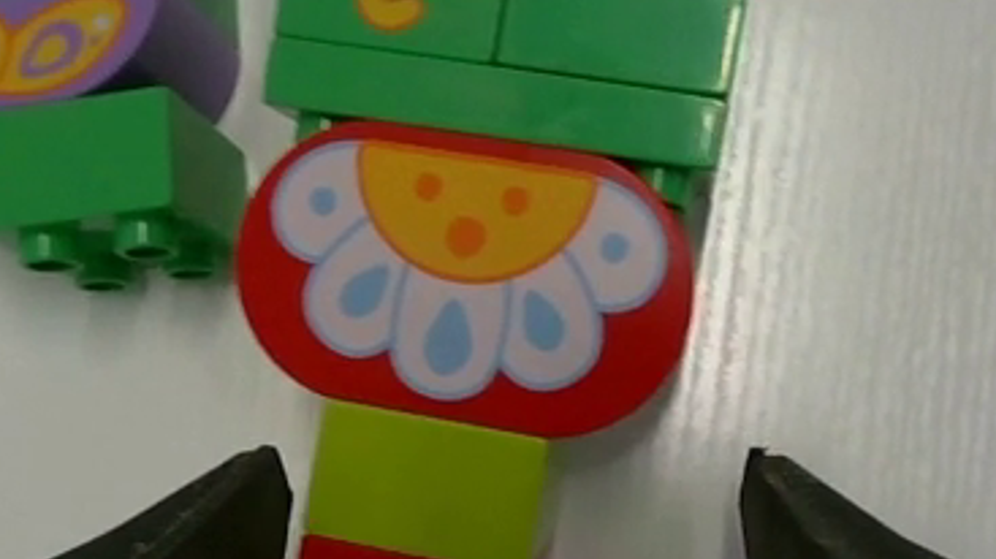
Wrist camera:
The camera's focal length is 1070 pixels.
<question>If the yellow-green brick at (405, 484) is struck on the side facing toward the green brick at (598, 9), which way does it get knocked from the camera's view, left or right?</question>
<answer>Left</answer>
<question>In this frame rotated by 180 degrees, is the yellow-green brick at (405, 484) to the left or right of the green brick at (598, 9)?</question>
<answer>Right</answer>
